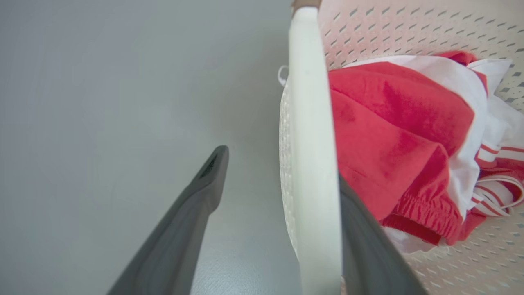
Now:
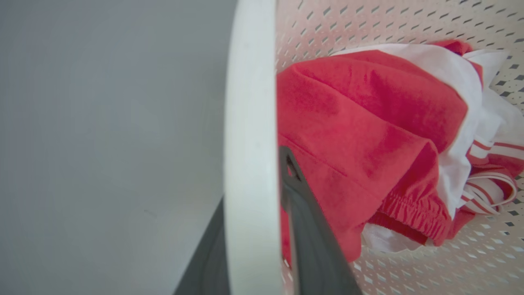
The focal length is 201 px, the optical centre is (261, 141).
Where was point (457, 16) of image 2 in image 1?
[460, 30]
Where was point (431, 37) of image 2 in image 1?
[437, 48]
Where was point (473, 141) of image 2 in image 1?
[481, 146]
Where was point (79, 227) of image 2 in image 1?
[103, 230]
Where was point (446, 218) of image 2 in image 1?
[458, 218]
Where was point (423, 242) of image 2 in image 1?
[436, 243]
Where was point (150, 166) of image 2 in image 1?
[171, 171]
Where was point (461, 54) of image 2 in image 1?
[465, 64]
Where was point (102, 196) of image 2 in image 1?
[127, 200]
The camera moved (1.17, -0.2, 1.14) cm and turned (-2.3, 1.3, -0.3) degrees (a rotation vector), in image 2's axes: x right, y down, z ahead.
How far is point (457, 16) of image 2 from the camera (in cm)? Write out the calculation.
In image 1: (460, 30)
Lens distortion: too large to triangulate
Estimated depth: about 12.6 cm
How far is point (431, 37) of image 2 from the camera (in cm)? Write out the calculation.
In image 1: (437, 48)
Lens distortion: too large to triangulate
Estimated depth: about 14.3 cm
